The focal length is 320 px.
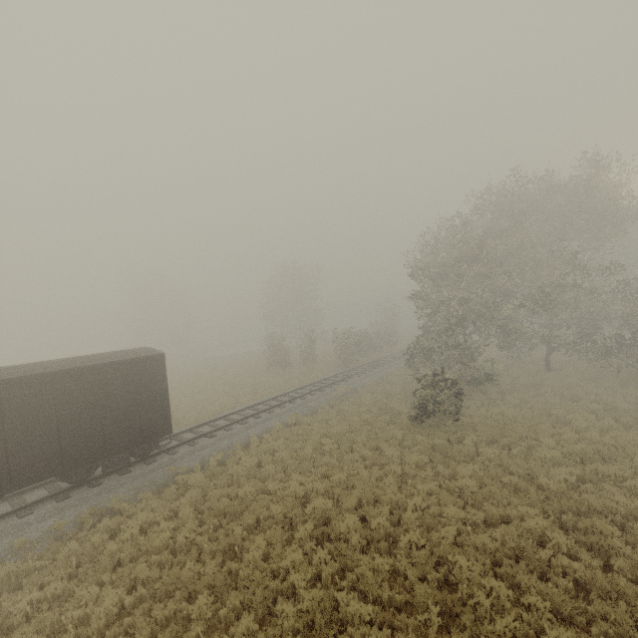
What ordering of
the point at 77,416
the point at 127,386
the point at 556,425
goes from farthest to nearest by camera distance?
the point at 556,425 > the point at 127,386 > the point at 77,416

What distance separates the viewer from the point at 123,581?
828 cm

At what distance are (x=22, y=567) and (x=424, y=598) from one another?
10.6m

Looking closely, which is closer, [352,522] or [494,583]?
[494,583]

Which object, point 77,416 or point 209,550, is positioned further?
point 77,416

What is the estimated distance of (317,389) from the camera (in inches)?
942

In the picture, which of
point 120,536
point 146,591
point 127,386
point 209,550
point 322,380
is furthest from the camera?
point 322,380

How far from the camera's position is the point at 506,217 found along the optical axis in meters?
21.8

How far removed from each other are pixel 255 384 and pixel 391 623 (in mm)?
23181

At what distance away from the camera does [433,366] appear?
944 inches

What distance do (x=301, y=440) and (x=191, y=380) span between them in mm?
22574

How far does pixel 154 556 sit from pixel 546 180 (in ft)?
91.6

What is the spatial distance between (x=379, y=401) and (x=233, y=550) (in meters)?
13.8

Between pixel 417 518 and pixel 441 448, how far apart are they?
13.0 ft

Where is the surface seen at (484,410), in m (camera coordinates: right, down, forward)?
(8.86, 4.87, 17.03)

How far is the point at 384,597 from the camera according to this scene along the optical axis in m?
6.99

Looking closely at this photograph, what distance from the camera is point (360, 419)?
1841 centimetres

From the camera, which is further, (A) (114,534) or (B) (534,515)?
(A) (114,534)

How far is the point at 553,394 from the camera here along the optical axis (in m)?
19.3

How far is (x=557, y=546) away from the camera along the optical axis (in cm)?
806

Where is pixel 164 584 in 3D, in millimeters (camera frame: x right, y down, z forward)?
(-3791, 6539, 7852)
